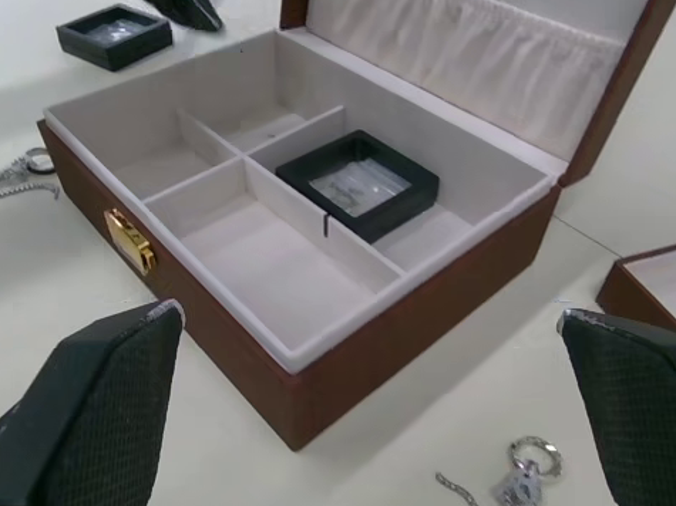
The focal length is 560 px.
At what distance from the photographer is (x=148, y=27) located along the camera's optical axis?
1.539 feet

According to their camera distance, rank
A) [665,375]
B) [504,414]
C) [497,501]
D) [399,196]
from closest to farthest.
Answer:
[665,375], [497,501], [504,414], [399,196]

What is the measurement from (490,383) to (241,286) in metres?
0.128

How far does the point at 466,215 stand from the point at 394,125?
0.068 m

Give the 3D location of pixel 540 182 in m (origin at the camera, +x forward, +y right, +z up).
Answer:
(0.262, 0.094, 0.033)

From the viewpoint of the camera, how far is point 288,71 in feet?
1.255

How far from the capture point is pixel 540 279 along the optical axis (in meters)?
0.296

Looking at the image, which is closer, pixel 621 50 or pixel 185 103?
pixel 621 50

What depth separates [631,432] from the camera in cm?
8.0

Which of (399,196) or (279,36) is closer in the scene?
(399,196)

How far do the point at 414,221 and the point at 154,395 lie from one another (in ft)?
0.804

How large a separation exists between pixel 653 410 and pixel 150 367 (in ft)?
0.239

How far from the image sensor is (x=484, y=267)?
0.840ft

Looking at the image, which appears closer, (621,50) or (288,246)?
(621,50)

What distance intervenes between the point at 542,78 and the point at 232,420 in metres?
0.219

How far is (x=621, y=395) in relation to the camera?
8.3 cm

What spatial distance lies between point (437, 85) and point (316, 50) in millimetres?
85

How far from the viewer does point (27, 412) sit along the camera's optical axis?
0.201 feet

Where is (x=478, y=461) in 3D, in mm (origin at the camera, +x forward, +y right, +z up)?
(221, 57, -85)

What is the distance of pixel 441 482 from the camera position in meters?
0.214

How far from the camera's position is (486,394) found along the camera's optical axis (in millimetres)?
244

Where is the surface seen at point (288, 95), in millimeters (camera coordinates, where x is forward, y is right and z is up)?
(392, -35, 109)

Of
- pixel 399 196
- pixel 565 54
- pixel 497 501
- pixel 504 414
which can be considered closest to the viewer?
pixel 497 501
